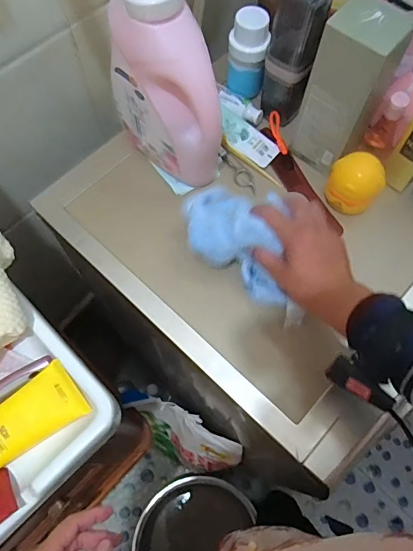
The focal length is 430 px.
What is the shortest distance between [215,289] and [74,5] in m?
0.493

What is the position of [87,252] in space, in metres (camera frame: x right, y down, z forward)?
(-0.157, -0.030, 0.574)

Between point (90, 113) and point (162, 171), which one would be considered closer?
point (162, 171)

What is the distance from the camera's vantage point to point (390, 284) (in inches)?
26.58

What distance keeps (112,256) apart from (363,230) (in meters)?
0.380

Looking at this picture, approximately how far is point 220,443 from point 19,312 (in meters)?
0.537

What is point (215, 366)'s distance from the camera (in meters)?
0.514

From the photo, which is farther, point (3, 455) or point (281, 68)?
point (281, 68)

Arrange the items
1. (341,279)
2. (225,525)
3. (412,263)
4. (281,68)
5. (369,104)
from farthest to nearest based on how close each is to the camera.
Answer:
(225,525) > (412,263) > (281,68) > (369,104) > (341,279)

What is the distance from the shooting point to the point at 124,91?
1.735 ft

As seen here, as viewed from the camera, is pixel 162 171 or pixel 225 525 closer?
pixel 162 171

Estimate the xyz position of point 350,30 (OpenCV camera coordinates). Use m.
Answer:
(0.152, -0.258, 0.453)

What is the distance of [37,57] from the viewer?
691mm

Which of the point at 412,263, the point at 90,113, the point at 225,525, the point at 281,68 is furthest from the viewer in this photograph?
the point at 225,525

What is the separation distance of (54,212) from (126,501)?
930 millimetres

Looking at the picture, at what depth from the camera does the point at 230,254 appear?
0.519m

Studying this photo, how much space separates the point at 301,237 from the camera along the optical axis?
0.473 meters

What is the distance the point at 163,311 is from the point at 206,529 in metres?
0.859

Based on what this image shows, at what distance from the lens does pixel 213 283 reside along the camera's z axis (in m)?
0.549

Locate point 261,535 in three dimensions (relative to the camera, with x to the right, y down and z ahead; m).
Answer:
(0.052, 0.246, 0.410)

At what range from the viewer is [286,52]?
56.9cm

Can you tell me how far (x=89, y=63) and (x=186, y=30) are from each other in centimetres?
37.0

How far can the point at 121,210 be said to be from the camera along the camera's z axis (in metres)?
0.606
